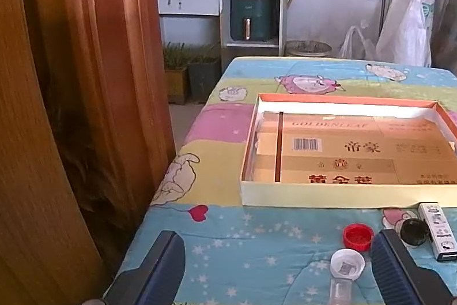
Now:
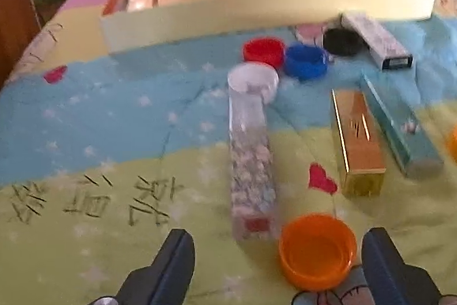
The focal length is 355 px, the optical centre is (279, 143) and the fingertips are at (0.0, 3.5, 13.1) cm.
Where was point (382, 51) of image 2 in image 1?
[440, 245]
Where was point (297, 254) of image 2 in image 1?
out of view
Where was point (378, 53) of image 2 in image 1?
[437, 246]
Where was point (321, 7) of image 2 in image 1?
[406, 196]
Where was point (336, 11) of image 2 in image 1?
[416, 201]
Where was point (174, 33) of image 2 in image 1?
[294, 202]
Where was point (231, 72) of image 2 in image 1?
[333, 255]
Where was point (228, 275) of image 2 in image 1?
out of view
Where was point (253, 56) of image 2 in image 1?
[350, 242]
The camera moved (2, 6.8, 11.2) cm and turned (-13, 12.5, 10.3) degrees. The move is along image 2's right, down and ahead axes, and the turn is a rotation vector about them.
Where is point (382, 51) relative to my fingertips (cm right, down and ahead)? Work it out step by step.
Same point in image 1: (440, 245)
Lens distortion: too large to triangulate
Estimated depth ≈ 23.7 cm
Right of the camera ≈ 7.3 cm
Down from the camera ≈ -6.5 cm
Offset = (right, down, depth) − fingertips = (7.3, -6.5, 23.7) − (0.0, 3.5, 13.1) = (7.3, -10.0, 10.6) cm
Between the fingers? no
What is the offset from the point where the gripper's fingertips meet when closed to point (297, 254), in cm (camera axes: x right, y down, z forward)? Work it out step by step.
Same point in image 1: out of view, so can't triangulate
Estimated depth ≈ 13.3 cm
Right of the camera = (x − centre x) × depth ÷ focal length = (297 − 279) × 13.3 ÷ 355 = 0.7 cm
Down from the camera = (y − centre y) × depth ÷ focal length = (254 − 143) × 13.3 ÷ 355 = 4.2 cm
Offset = (right, down, depth) − fingertips = (0.7, 4.2, 13.3) − (0.0, 3.5, 13.1) = (0.7, 0.7, 0.2) cm
Between the fingers? yes
